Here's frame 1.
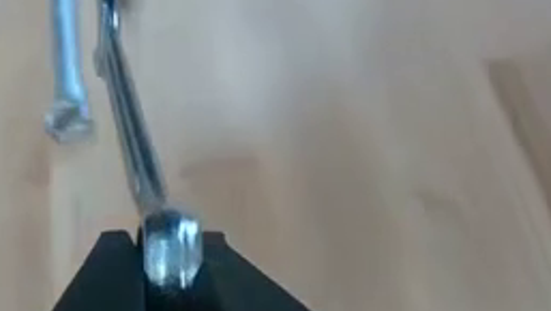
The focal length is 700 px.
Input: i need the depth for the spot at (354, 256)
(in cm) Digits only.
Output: 25.2
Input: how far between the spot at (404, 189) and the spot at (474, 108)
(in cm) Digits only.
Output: 4.0
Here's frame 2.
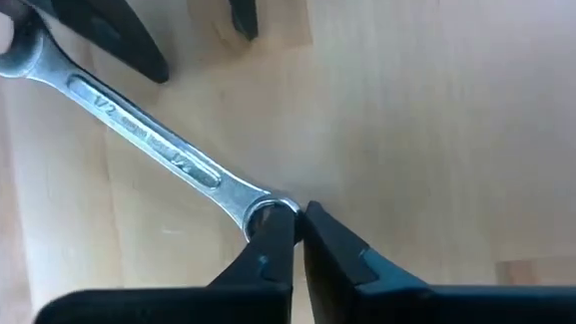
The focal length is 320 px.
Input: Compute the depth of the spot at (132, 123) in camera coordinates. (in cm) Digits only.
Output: 9.4
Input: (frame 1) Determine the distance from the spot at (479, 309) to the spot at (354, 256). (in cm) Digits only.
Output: 4.2
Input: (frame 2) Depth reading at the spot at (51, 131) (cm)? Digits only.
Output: 9.9
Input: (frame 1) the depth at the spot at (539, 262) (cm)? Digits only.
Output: 24.1
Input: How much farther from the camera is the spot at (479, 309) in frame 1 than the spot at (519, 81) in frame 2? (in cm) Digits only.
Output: 16.2
